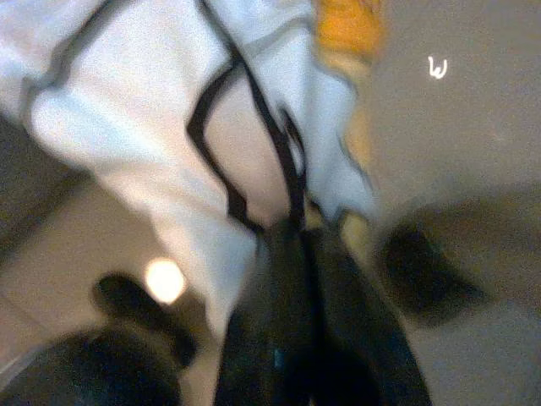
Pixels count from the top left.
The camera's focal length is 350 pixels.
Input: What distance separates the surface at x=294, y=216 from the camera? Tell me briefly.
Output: The surface at x=294, y=216 sits 9.5 centimetres from the camera.
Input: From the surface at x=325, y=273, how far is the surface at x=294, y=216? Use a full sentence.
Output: The segment joining the surface at x=325, y=273 and the surface at x=294, y=216 has a length of 2.7 centimetres.
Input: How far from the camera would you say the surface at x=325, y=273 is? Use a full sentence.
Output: Seen from the camera, the surface at x=325, y=273 lies at a depth of 7.0 centimetres.
